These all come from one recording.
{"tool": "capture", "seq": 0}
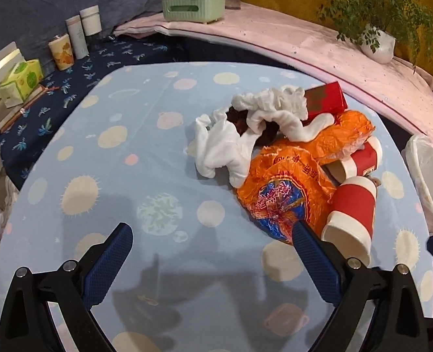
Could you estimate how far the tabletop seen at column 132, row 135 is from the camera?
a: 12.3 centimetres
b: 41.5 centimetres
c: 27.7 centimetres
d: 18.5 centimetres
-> c
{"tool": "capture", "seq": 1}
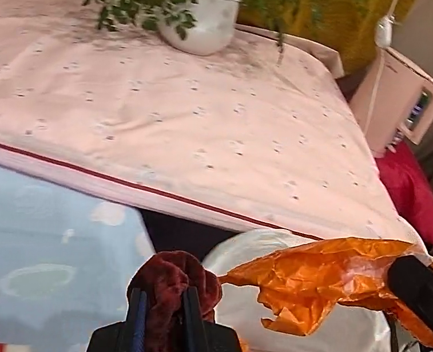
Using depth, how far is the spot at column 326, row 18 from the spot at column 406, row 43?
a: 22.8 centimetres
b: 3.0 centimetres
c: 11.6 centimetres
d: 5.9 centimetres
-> a
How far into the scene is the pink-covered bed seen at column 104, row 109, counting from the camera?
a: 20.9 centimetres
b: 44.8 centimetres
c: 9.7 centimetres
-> b
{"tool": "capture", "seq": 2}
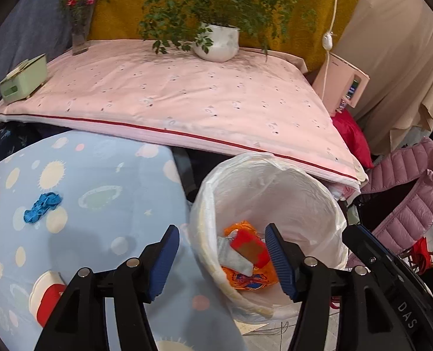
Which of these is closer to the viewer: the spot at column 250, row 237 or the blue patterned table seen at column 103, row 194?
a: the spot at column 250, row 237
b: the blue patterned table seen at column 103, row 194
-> b
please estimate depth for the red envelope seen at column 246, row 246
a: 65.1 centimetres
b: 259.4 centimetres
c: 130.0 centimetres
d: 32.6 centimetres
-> d
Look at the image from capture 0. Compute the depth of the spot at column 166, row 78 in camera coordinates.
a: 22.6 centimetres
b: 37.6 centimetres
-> b
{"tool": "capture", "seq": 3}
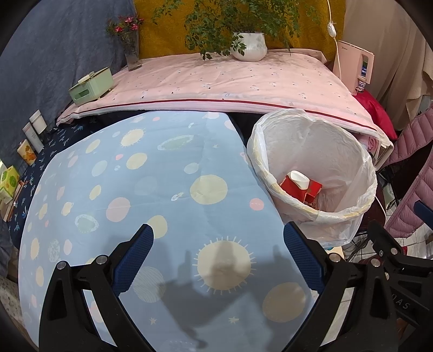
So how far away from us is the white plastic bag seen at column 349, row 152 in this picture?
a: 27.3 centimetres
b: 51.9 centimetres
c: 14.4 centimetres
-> a
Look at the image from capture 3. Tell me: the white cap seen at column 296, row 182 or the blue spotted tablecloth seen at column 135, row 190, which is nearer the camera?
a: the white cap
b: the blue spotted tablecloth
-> b
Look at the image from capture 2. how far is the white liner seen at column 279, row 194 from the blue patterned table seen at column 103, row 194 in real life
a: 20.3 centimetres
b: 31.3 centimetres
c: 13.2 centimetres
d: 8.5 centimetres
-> b
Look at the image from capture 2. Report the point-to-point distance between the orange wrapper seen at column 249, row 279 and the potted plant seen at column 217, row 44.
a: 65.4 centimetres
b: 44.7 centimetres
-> a
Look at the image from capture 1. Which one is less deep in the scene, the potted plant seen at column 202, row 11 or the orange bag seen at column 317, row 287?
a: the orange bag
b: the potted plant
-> a
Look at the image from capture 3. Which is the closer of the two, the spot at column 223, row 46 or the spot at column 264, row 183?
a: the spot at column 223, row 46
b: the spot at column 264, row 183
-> b
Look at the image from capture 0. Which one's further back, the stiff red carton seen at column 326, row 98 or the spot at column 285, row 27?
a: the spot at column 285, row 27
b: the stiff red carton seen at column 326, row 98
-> a
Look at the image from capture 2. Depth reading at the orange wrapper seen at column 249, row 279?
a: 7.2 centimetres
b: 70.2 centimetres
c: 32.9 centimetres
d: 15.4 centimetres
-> c
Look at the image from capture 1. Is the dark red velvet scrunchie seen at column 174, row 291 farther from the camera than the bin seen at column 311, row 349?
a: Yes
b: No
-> b
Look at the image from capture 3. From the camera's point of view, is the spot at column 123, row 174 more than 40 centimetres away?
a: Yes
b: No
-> b
